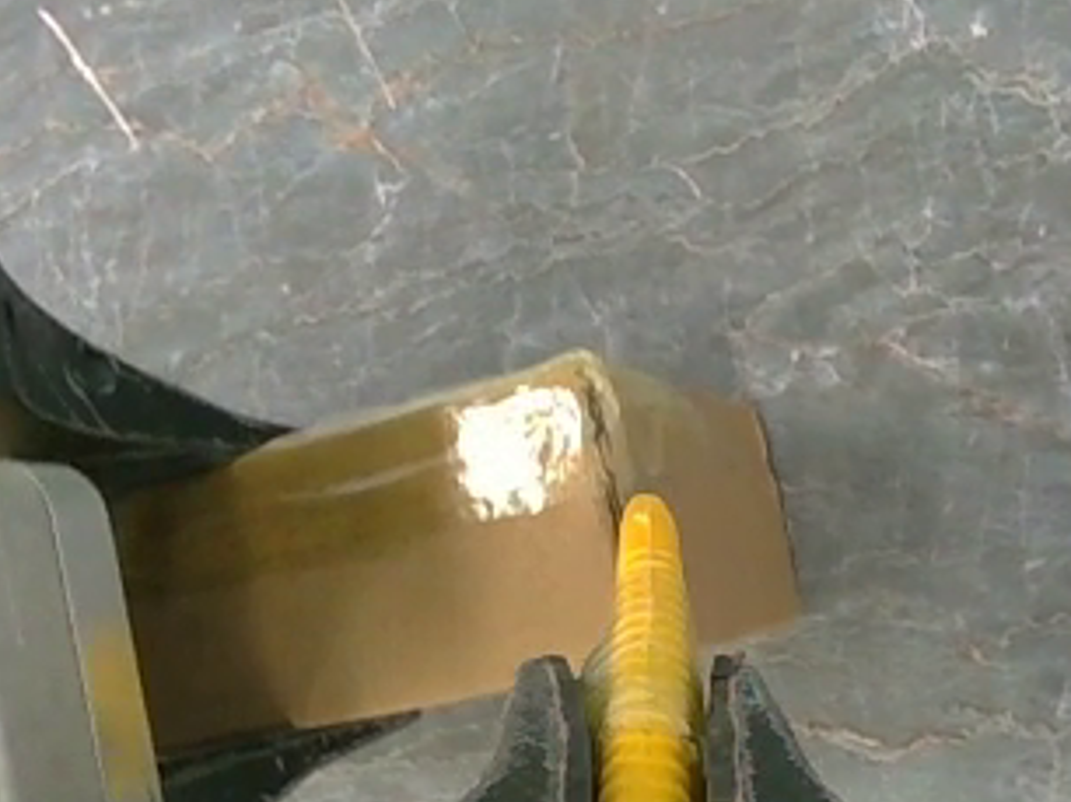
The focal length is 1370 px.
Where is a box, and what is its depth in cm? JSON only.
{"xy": [369, 569], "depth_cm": 23.7}
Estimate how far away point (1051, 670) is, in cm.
28.5
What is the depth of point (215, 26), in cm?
39.8
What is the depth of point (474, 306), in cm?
35.1
